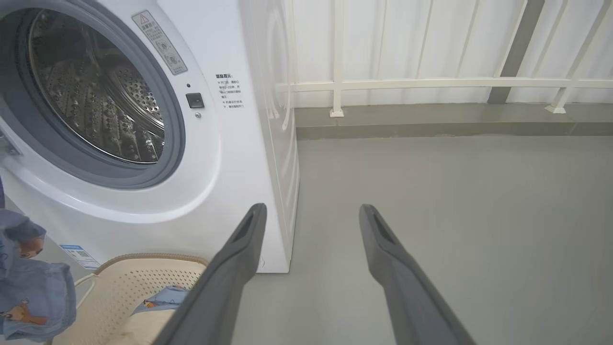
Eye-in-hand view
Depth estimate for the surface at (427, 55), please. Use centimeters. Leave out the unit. 101.7
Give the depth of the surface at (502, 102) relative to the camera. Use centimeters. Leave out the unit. 115.6
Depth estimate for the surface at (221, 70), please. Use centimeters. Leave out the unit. 29.1
